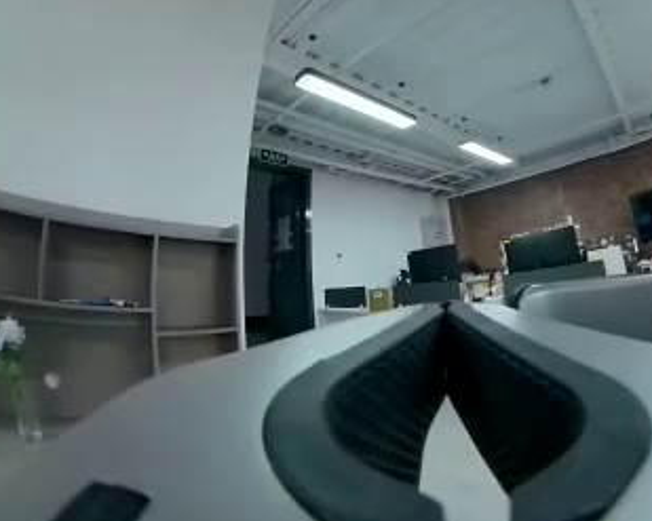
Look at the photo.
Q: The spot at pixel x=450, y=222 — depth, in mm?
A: It's about 5127 mm away.
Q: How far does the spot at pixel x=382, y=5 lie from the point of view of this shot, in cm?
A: 165.6 cm from the camera.
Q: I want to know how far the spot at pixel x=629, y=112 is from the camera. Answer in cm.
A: The depth is 239.6 cm.
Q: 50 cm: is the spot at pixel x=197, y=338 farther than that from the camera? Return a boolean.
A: True
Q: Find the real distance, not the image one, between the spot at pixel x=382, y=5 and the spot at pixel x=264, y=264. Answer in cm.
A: My estimate is 362.1 cm.
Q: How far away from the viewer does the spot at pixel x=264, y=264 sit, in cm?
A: Maybe 464.6 cm.
